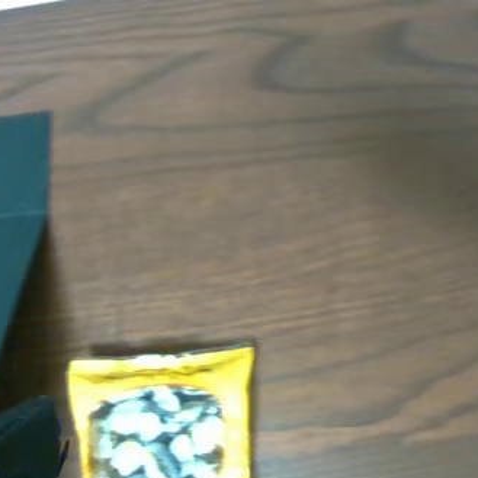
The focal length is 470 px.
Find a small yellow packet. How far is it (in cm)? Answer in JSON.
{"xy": [159, 404], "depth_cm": 27.1}
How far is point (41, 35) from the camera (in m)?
0.355
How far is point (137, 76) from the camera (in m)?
0.344
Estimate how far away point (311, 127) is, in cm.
33.0
